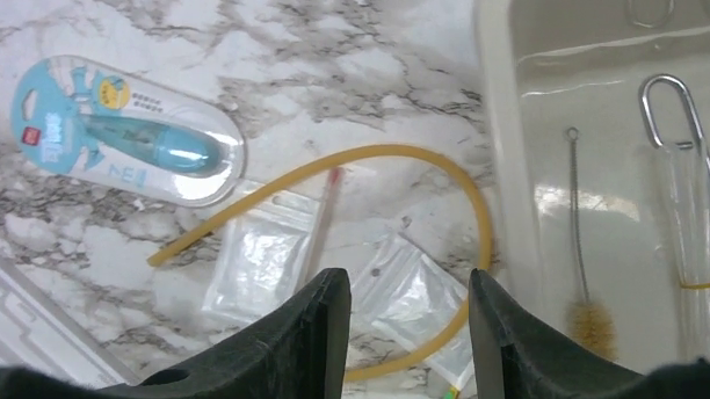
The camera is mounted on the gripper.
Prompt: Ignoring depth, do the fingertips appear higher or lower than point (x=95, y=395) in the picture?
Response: The fingertips are higher in the picture.

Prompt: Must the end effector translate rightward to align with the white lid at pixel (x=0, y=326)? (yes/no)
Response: No

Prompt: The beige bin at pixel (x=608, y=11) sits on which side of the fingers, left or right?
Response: Right, I think.

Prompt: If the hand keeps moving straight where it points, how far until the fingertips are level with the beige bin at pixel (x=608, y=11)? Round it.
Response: 14 cm from the fingertips.

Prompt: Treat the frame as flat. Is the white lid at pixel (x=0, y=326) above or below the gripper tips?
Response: In the frame, the white lid at pixel (x=0, y=326) is below the gripper tips.

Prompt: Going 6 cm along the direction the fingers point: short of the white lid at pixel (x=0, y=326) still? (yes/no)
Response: Yes

